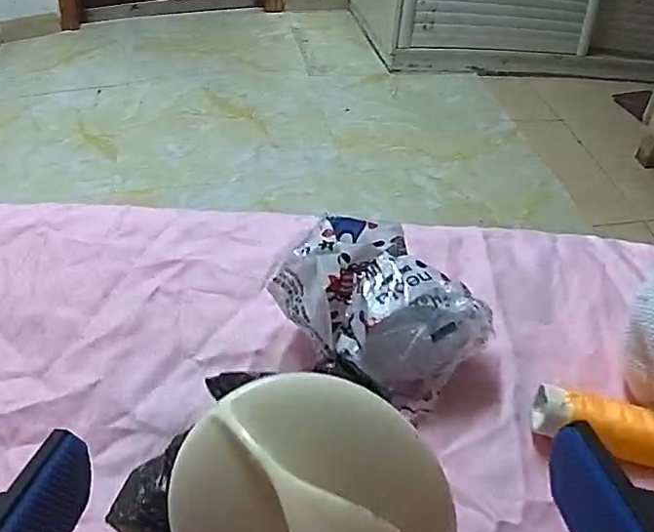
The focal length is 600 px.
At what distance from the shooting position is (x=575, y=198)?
1.52m

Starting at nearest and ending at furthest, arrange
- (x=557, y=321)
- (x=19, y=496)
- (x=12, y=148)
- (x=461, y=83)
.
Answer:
(x=19, y=496), (x=557, y=321), (x=12, y=148), (x=461, y=83)

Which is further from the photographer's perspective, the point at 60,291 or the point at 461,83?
the point at 461,83

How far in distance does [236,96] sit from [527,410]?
5.657ft

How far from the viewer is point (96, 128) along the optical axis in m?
1.62

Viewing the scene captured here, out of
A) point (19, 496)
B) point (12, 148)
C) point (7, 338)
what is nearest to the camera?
point (19, 496)

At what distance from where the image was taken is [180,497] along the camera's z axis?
0.366ft

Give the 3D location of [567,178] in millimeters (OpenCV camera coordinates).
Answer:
(679, -248, 1584)

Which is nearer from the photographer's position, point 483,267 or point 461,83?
point 483,267

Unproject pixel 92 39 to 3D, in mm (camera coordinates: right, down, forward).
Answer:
(-897, -871, 2061)

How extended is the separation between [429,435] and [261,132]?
154.1 centimetres

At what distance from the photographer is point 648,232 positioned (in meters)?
1.45

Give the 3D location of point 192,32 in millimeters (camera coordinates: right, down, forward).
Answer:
(-503, -879, 2101)

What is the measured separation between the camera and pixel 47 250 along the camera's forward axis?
215 mm

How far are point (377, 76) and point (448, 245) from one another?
1792 millimetres

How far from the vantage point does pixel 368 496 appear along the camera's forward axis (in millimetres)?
108

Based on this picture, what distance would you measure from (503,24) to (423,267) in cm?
197.6

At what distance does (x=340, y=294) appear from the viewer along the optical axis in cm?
17.7

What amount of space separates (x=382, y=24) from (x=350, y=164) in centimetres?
69.2

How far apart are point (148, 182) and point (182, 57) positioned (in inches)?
28.14

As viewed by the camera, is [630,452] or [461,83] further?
[461,83]

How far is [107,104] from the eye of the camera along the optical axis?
1.72 metres

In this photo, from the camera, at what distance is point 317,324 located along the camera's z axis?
170mm
